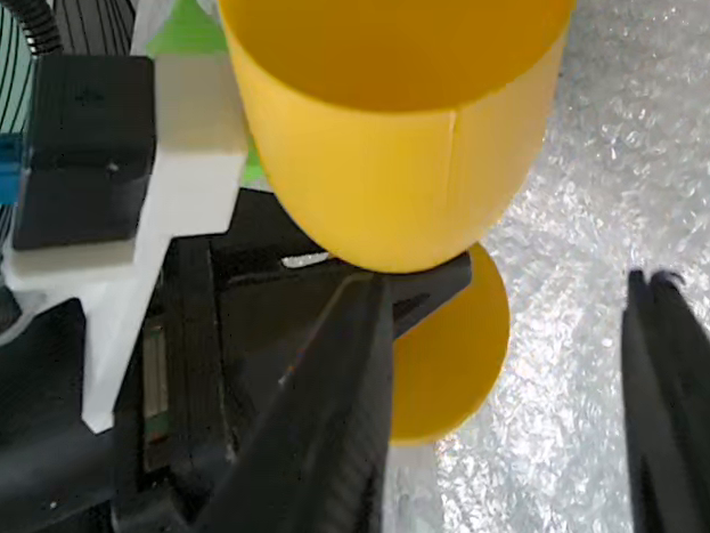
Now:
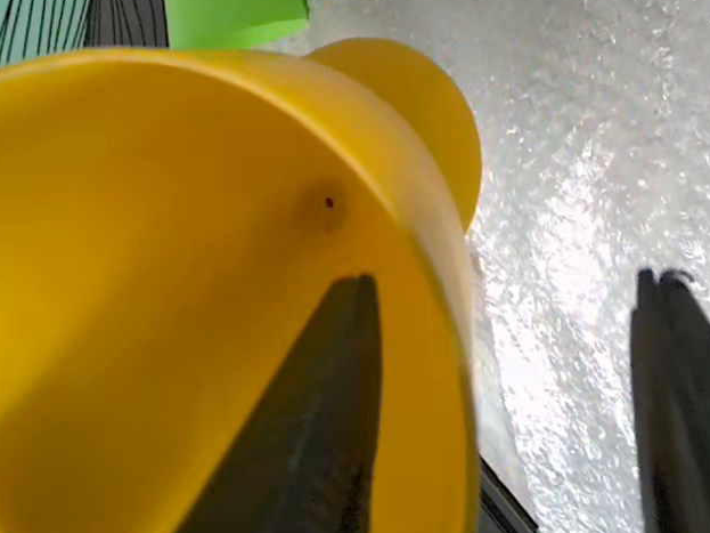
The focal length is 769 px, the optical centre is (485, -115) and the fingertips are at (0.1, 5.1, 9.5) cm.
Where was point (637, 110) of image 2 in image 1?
[605, 269]
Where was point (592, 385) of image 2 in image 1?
out of view
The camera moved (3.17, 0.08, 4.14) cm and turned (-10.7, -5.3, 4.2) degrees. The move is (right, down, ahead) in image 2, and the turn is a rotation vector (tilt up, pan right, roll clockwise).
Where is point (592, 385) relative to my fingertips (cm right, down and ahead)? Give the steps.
Same point in image 1: out of view, so can't triangulate
Depth by eye: about 31.2 cm
Right of the camera: about 4.3 cm
Down from the camera: about 18.9 cm
Offset = (right, down, depth) - fingertips = (4.3, 18.9, 31.2) - (0.1, 5.1, 9.5) = (4.2, 13.8, 21.7) cm
Between the fingers? no
